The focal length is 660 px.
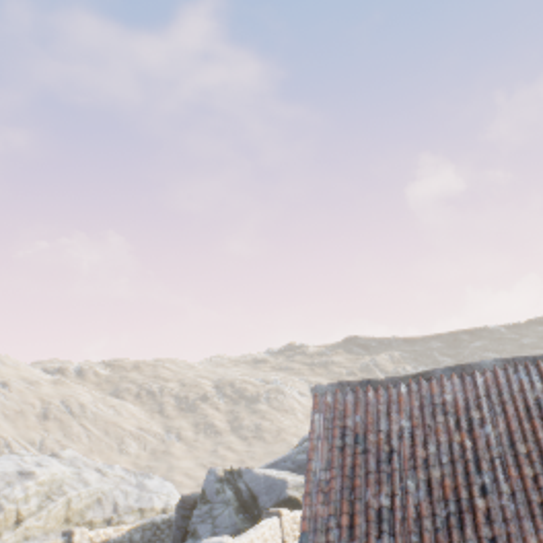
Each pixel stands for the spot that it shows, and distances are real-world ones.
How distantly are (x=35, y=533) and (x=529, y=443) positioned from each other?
2641cm

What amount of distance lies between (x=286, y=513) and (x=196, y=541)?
475cm

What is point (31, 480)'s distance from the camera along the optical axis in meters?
33.7

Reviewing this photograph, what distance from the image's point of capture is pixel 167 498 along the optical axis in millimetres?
35220

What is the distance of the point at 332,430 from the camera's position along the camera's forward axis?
10818 mm

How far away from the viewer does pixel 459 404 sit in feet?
34.3

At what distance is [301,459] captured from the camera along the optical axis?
97.4 feet

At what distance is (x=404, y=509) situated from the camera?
29.9 ft

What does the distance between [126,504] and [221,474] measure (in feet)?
28.9

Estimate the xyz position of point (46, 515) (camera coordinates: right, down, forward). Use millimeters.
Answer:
(-9670, 11029, 31531)

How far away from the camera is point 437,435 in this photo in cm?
1005

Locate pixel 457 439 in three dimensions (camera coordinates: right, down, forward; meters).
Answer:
(2.95, 2.65, 9.90)

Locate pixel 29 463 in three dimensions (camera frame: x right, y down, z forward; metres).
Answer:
(-12.10, 10.15, 36.81)

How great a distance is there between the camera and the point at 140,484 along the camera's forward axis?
3717 cm

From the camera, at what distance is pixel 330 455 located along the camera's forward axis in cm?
1039
